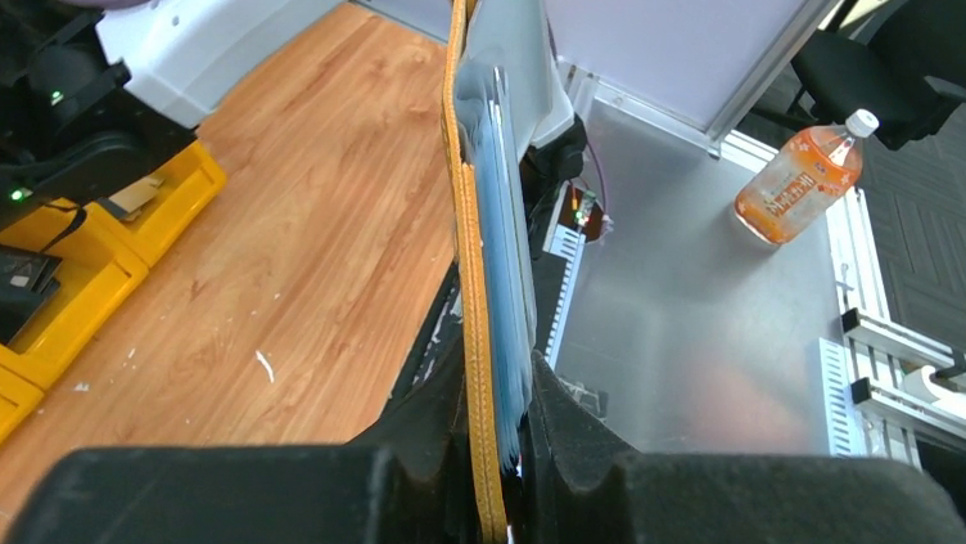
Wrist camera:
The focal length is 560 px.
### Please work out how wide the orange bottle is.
0.096 meters

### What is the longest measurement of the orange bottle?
0.201 meters

